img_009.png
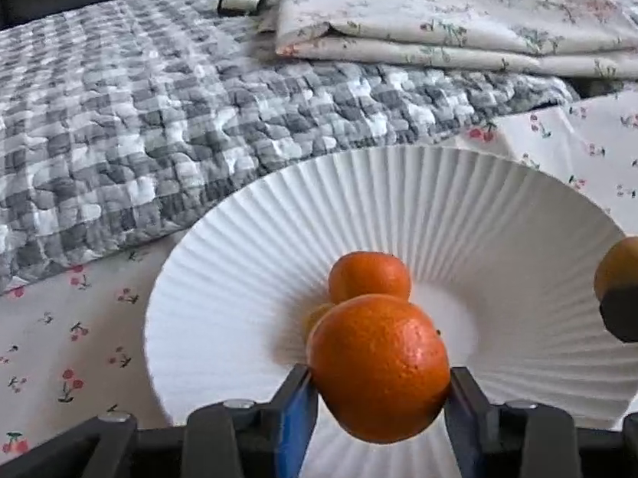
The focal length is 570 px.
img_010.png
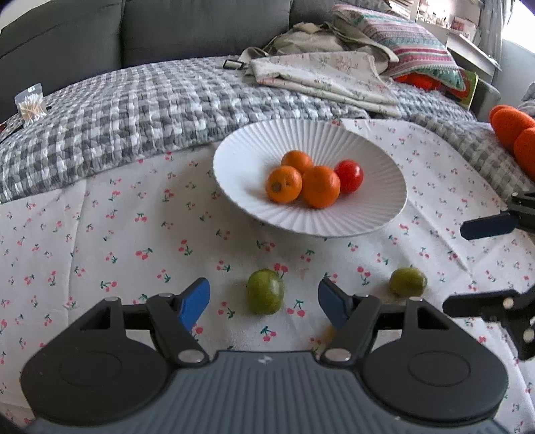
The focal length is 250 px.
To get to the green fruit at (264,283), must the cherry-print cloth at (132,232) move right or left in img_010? Right.
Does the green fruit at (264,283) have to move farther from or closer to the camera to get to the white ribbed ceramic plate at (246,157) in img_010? Farther.
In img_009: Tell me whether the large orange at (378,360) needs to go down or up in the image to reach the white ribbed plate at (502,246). Up.
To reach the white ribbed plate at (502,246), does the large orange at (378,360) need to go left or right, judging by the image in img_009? Right.
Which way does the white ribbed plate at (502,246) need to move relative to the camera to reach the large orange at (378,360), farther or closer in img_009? Closer.
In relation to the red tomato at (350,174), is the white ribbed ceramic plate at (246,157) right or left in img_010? Left.
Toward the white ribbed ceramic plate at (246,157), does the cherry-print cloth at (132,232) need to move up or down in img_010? Up.
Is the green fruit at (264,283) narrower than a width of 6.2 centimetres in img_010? Yes.
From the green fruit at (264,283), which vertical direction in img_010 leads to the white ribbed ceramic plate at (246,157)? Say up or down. Up.
